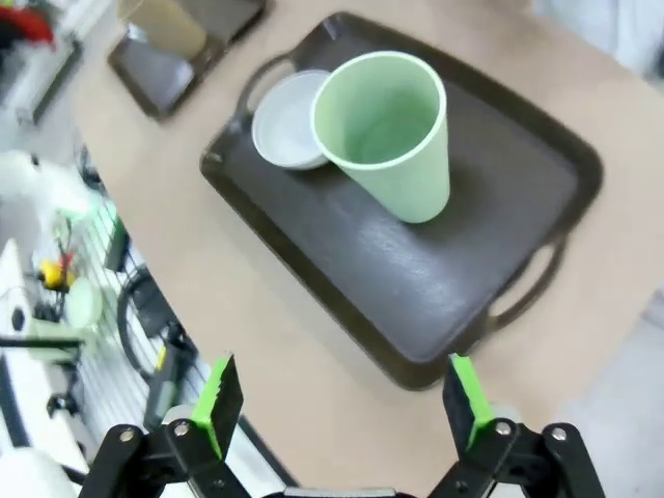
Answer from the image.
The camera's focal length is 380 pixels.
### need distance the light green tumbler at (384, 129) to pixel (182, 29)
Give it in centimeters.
Just about 42.7 cm.

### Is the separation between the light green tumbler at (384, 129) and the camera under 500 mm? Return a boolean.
true

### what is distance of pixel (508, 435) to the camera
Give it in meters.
It's 0.084 m away.

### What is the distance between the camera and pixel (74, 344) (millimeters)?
It's about 615 mm away.

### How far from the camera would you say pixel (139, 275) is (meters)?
I'd say 0.677 m.

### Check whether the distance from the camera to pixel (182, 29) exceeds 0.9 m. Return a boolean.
false

